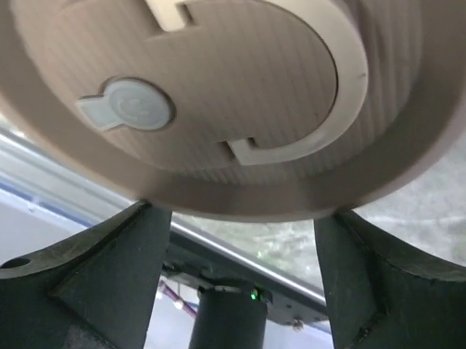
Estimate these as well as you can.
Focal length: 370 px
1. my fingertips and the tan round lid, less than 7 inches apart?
yes
